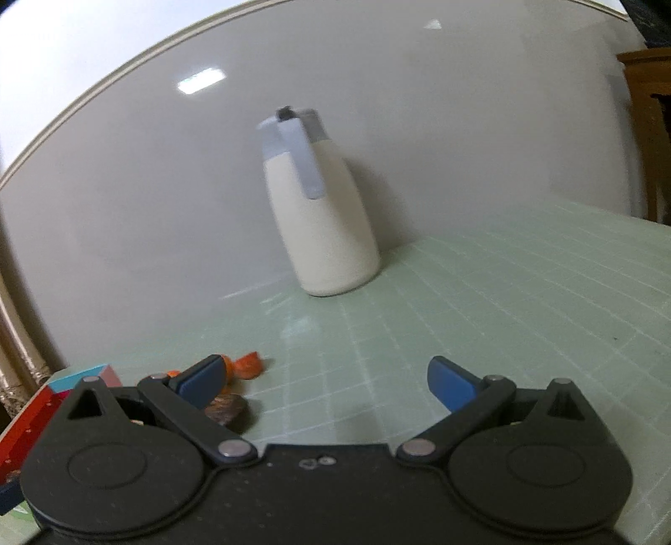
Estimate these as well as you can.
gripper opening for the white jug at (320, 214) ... 12 centimetres
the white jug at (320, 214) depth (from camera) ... 40 centimetres
